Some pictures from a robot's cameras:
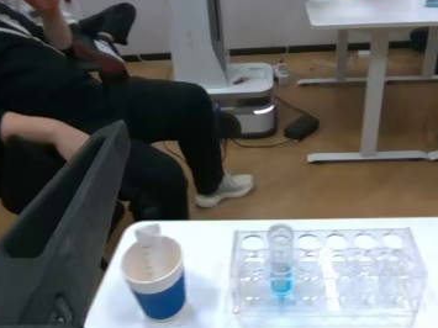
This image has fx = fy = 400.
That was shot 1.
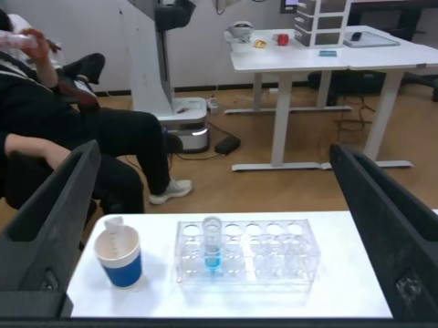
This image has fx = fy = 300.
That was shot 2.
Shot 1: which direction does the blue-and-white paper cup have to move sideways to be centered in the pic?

right

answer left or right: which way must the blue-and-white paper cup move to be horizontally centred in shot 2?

right

